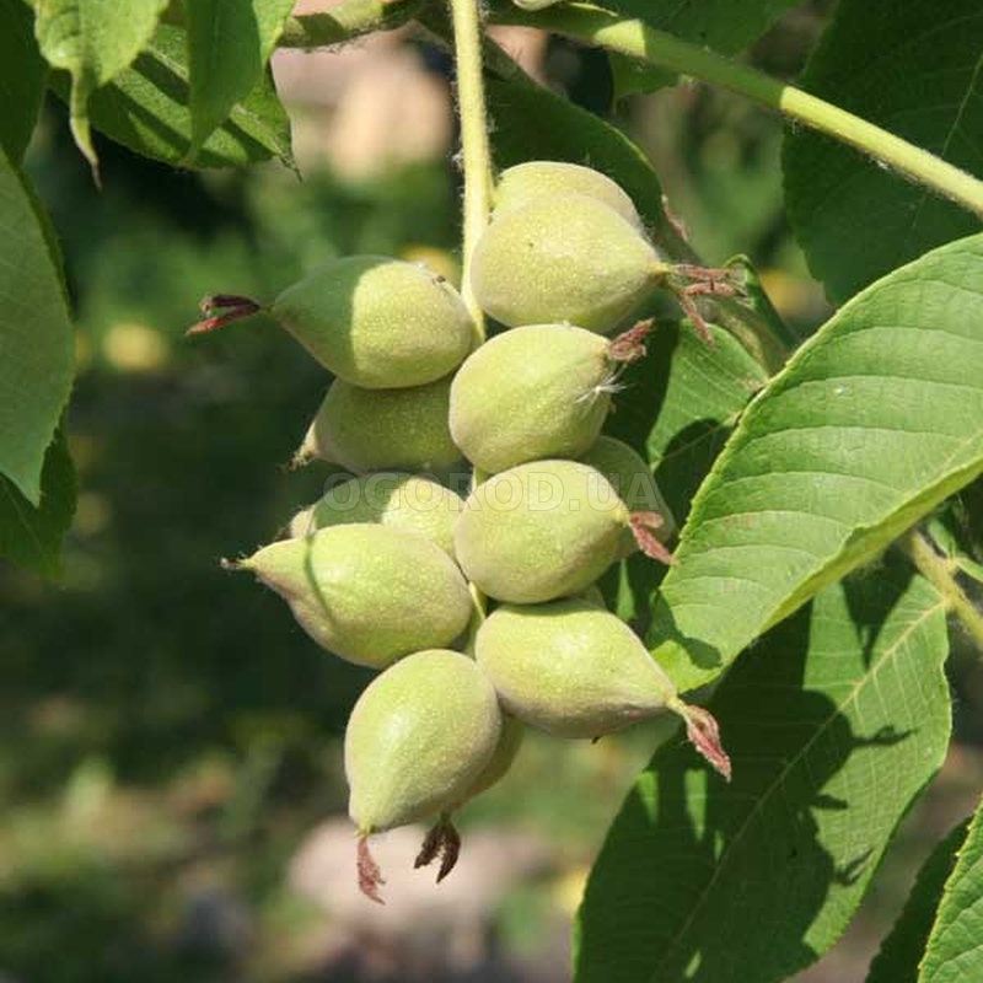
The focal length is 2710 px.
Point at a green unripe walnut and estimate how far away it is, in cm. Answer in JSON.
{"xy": [581, 673], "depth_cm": 45.7}
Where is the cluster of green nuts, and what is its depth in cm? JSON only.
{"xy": [513, 517], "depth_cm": 46.2}
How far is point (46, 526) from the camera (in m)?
0.535
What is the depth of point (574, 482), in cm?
46.4
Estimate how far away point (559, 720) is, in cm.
46.6
